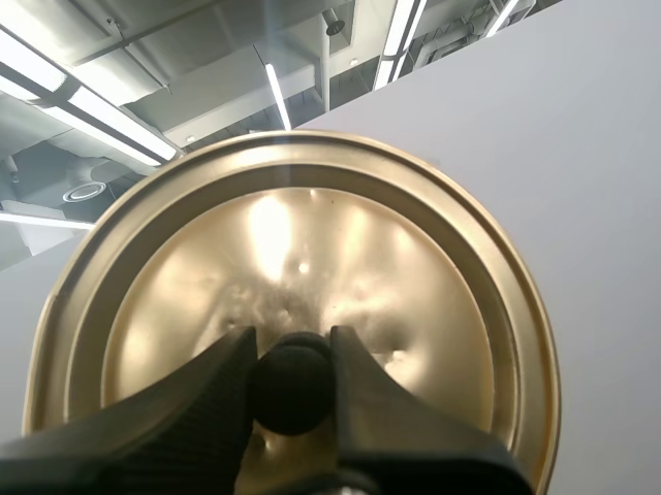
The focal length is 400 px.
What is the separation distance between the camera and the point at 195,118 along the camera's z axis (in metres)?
2.562

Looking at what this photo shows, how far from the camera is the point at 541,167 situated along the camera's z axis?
358 mm

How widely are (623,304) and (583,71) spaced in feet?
0.730

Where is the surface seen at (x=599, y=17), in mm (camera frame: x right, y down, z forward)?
(261, -229, 396)

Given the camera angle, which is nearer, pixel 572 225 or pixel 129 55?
pixel 572 225

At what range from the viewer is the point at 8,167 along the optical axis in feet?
6.821

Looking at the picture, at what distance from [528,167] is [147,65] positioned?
216.2 centimetres

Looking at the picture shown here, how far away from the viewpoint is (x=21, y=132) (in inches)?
73.89

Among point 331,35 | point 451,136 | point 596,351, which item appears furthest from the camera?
point 331,35

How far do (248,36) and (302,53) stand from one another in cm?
39.5

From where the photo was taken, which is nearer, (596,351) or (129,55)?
(596,351)

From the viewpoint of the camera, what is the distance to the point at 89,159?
2186mm

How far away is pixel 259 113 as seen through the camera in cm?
284.2

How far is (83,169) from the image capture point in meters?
2.161

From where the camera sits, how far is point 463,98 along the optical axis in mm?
382

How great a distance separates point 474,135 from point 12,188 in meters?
2.524

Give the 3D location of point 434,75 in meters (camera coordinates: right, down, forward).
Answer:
(0.094, -0.167, 0.391)

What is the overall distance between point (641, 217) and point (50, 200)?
2.518m

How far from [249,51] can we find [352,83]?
0.968 meters

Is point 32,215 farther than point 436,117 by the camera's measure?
Yes

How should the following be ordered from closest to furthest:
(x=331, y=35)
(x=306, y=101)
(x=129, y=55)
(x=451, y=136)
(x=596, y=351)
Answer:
(x=596, y=351)
(x=451, y=136)
(x=129, y=55)
(x=331, y=35)
(x=306, y=101)

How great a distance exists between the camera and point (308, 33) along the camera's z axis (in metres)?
2.234

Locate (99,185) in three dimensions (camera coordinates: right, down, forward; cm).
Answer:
(-129.5, -33.4, 216.7)
